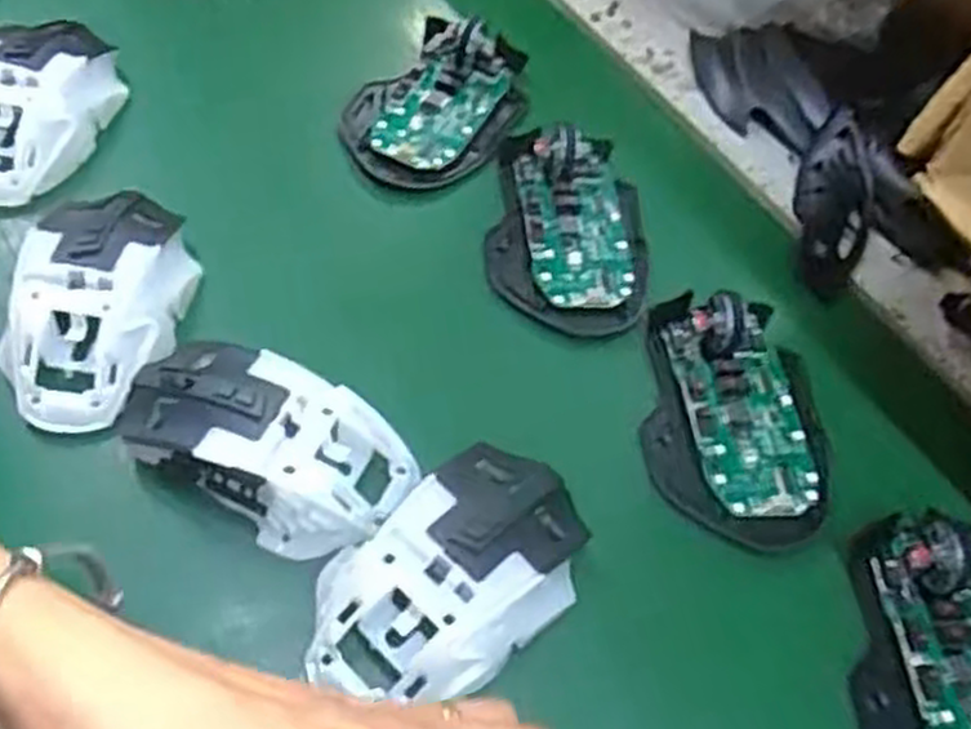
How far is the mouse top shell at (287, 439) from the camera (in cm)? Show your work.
Edge pixels: (151, 365), (382, 523)
True size ≈ 10.7 cm
Size in the image = √((382 − 151)² + (523 − 365)²) = 280 px
Focal length ≈ 990 px
Depth = focal length × true size / size in the image = 990 × 10.7 / 280 = 37.8 cm
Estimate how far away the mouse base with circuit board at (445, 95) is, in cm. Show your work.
Edge pixels: (504, 37), (370, 181)
True size ≈ 9.9 cm
Size in the image = √((504 − 370)² + (181 − 37)²) = 197 px
Depth = focal length × true size / size in the image = 990 × 9.9 / 197 = 49.8 cm
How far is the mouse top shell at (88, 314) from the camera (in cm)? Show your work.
Edge pixels: (101, 197), (99, 432)
True size ≈ 9.8 cm
Size in the image = √((101 − 99)² + (432 − 197)²) = 235 px
Depth = focal length × true size / size in the image = 990 × 9.8 / 235 = 41.3 cm
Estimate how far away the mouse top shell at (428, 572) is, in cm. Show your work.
Edge pixels: (317, 685), (559, 475)
True size ≈ 11.3 cm
Size in the image = √((559 − 317)² + (685 − 475)²) = 320 px
Depth = focal length × true size / size in the image = 990 × 11.3 / 320 = 35.0 cm
